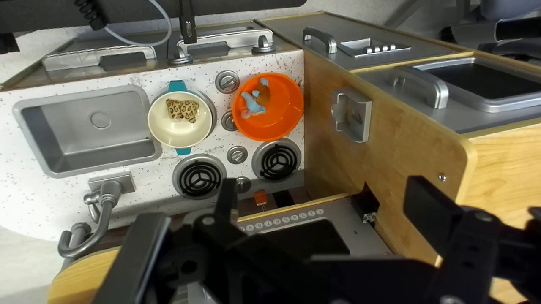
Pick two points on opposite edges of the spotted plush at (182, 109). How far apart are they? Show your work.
Actual span ≈ 6.2 cm
Edges: (167, 106), (196, 112)
Apparent span = √((196 − 167)² + (112 − 106)²) = 30 px
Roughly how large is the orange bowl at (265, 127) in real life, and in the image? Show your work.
Actual span ≈ 15.7 cm
Edges: (233, 107), (303, 107)
Apparent span = 303 − 233 = 70 px
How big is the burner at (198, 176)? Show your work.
Actual span ≈ 12.8 cm
Edges: (173, 176), (225, 176)
Apparent span = 225 − 173 = 52 px
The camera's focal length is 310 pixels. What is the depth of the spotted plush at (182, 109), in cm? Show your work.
Distance = focal length × actual span / apparent span = 310 × 6.2 / 30 = 64.1 cm
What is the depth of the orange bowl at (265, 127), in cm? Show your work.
Distance = focal length × actual span / apparent span = 310 × 15.7 / 70 = 69.5 cm
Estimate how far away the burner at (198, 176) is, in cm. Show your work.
Distance = focal length × actual span / apparent span = 310 × 12.8 / 52 = 76.3 cm
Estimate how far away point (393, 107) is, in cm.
42.6
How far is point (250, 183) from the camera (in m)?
0.828
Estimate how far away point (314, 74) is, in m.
0.651
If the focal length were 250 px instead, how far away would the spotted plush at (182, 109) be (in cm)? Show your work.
Distance = focal length × actual span / apparent span = 250 × 6.2 / 30 = 51.7 cm
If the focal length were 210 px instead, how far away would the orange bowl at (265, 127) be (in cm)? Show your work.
Distance = focal length × actual span / apparent span = 210 × 15.7 / 70 = 47.1 cm
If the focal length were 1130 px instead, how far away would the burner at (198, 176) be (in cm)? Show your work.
Distance = focal length × actual span / apparent span = 1130 × 12.8 / 52 = 278.2 cm
